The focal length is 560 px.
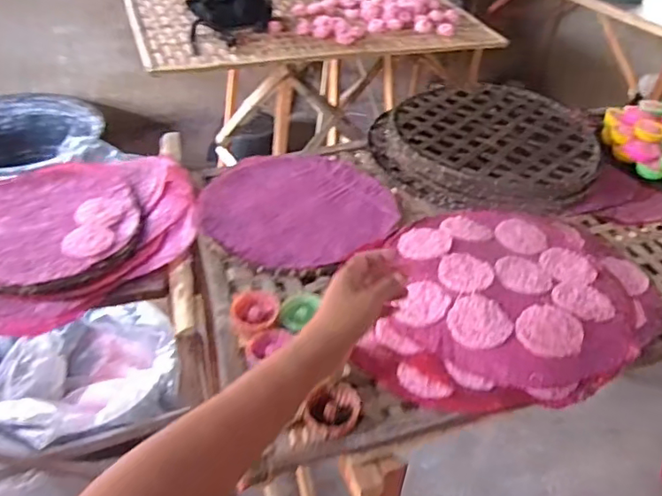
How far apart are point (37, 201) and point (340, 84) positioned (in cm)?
166.5

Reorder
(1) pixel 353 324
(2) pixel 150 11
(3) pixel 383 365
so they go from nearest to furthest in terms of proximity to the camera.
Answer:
(1) pixel 353 324 < (3) pixel 383 365 < (2) pixel 150 11

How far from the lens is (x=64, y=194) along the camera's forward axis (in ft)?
3.528

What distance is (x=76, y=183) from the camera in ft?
3.629

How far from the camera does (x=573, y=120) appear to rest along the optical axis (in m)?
1.204

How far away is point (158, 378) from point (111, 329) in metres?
0.351

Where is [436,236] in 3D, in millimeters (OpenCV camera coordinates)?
(167, -19, 876)

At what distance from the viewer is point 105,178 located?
112.8cm

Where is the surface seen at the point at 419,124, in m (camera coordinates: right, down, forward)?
(0.180, -0.252, 1.132)

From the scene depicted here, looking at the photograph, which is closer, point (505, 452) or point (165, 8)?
point (505, 452)

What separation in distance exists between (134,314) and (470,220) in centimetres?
125.6

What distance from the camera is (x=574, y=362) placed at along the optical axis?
69.4cm

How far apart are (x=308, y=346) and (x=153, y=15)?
1.816m

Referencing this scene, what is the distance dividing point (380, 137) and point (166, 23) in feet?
3.643

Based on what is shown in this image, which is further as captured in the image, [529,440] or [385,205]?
[529,440]

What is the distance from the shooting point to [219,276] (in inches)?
33.94

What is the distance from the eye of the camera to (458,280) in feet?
2.592

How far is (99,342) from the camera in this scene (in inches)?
73.94

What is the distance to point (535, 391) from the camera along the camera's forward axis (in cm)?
68.6

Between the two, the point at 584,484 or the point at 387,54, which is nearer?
the point at 584,484

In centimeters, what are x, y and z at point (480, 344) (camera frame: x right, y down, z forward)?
(19.4, 12.5, 72.2)

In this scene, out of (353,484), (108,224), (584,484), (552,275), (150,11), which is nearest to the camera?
(353,484)

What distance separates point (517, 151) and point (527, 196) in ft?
0.436
